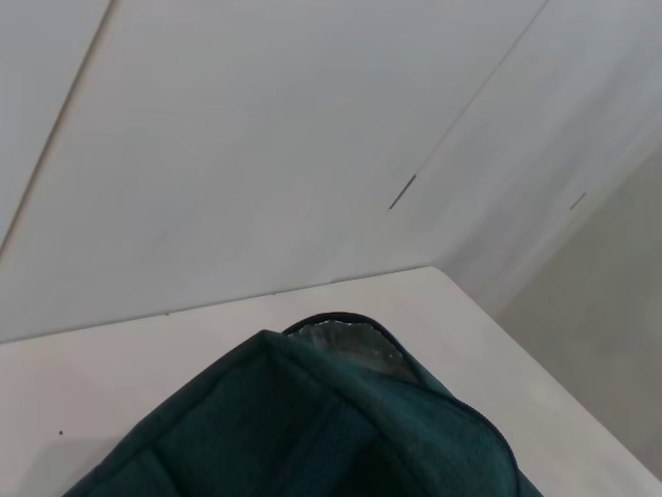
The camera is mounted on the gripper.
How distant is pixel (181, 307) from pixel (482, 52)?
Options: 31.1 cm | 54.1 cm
31.1 cm
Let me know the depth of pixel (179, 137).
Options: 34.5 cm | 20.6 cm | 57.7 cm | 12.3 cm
34.5 cm
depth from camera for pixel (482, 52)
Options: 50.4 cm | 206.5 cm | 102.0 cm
50.4 cm
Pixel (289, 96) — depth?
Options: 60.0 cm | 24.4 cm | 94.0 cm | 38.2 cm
38.2 cm
